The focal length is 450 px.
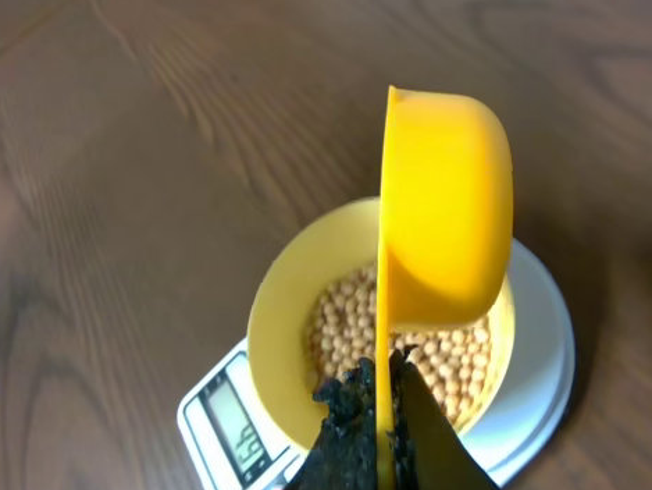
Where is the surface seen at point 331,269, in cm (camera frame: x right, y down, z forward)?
(0.4, 1.3, 24.4)

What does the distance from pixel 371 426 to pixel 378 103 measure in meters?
0.336

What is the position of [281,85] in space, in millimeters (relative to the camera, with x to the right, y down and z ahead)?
(-41, -151, 431)

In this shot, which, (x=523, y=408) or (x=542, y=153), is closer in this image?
(x=523, y=408)

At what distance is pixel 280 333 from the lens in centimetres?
22.7

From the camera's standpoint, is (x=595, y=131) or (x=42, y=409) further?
(x=42, y=409)

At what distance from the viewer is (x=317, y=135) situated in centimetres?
38.1

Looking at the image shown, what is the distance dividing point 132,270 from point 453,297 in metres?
0.344

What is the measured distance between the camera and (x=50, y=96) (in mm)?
600

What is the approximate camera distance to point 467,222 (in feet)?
0.318

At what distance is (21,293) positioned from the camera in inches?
16.97

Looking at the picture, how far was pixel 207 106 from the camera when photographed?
46.0 cm

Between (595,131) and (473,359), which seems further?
(595,131)

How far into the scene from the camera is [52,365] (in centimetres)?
37.3

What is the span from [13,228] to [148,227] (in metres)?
0.181

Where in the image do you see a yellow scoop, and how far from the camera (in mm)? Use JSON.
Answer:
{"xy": [446, 202], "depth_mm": 97}

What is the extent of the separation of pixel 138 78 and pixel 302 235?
418mm

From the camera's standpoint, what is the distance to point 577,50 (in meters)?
0.317
